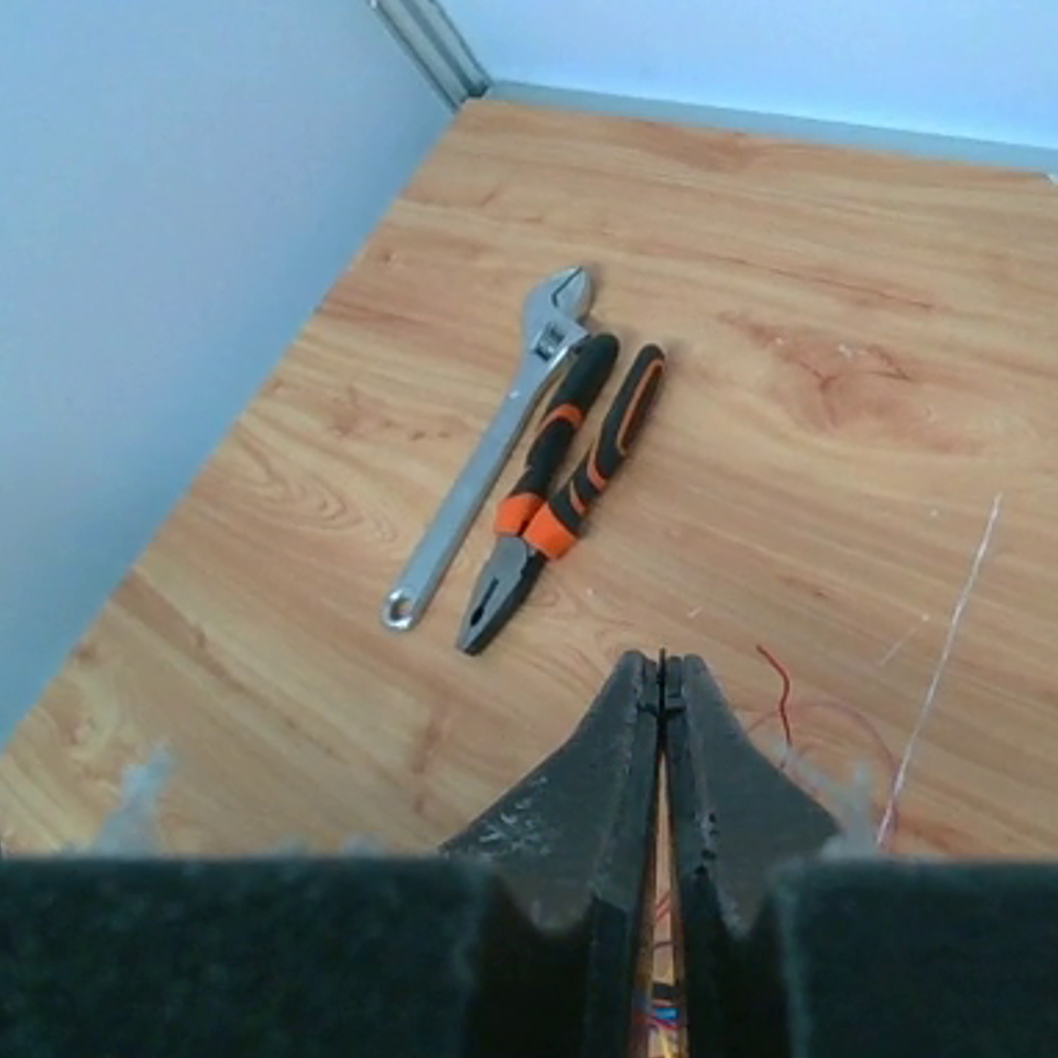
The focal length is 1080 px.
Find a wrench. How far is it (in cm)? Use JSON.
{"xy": [558, 306], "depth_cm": 66.4}
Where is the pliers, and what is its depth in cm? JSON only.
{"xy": [533, 522], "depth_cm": 58.2}
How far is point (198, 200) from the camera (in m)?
0.751
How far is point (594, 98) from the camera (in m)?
0.781
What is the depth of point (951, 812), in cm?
44.0
